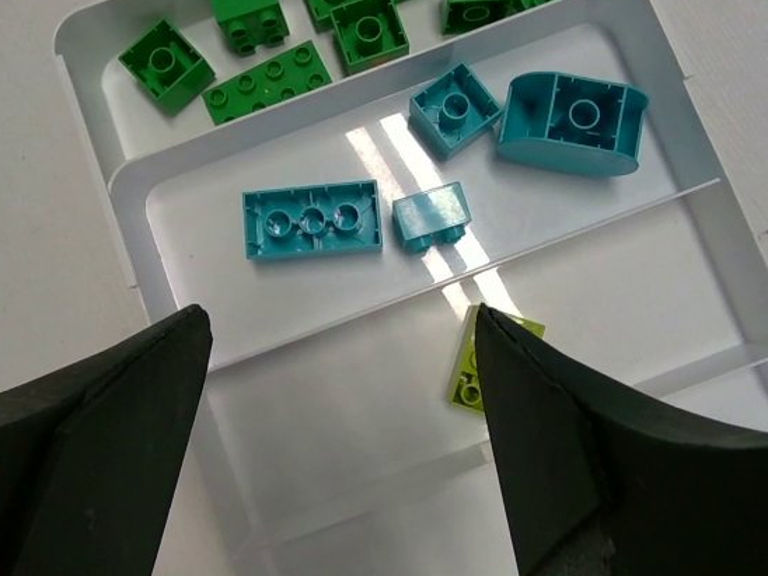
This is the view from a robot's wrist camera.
In this image, the depth of the white tray @ (86,32) is roughly twenty-seven centimetres.
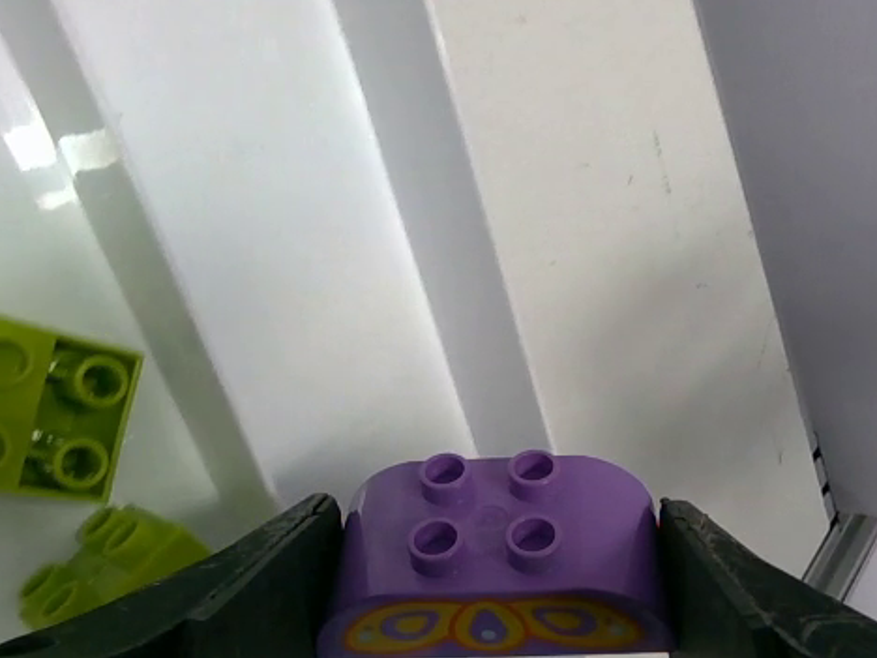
In this image, the depth of the purple rounded lego is roughly twelve centimetres.
